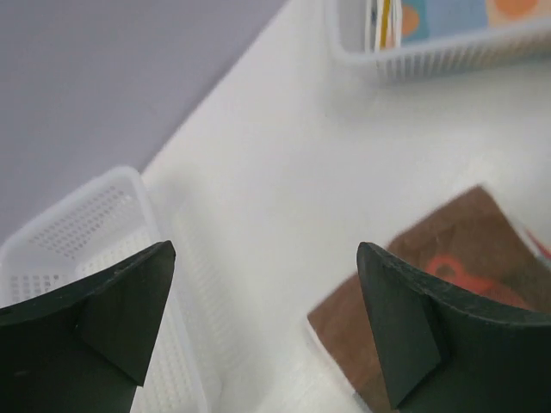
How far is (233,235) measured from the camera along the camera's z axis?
47.7 cm

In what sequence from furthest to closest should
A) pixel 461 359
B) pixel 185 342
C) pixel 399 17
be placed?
pixel 399 17, pixel 185 342, pixel 461 359

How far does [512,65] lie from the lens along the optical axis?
1.334ft

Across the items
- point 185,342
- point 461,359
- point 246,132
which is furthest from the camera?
point 246,132

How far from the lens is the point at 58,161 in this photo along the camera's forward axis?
455 millimetres

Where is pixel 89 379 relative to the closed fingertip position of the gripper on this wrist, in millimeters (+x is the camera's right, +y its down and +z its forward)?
(-41, 26, -66)

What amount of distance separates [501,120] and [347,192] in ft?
0.651

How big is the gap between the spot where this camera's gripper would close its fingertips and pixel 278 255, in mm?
300

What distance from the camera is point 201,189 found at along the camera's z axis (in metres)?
0.516

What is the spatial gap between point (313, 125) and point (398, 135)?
0.383ft

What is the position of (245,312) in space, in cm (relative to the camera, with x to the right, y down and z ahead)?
(-4.2, 13.3, 44.1)

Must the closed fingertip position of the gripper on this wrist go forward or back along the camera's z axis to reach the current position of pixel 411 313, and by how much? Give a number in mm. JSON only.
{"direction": "back", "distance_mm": 61}

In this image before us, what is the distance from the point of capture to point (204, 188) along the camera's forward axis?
0.516m

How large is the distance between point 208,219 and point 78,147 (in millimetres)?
205

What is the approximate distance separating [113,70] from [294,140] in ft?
0.839

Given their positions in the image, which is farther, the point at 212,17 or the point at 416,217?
the point at 212,17

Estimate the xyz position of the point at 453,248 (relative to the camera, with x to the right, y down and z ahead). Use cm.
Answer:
(19.4, 4.1, 37.0)

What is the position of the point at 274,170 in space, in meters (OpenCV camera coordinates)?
(-0.005, -0.058, 0.482)

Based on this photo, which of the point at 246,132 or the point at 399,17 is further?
the point at 246,132

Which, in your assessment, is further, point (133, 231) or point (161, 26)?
point (133, 231)

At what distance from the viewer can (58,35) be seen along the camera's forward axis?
14.48 inches

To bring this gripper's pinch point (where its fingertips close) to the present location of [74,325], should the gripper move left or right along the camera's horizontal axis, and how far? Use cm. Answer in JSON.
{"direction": "left", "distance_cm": 4.1}

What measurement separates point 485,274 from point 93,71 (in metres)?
0.517

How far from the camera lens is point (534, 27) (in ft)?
1.017

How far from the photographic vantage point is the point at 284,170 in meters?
0.476

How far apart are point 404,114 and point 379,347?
0.386 metres

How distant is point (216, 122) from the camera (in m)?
0.541
